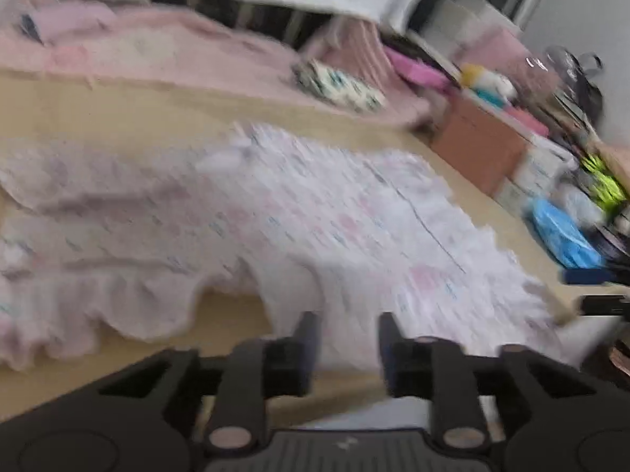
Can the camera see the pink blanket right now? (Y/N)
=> Y
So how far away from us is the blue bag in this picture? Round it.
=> 58 cm
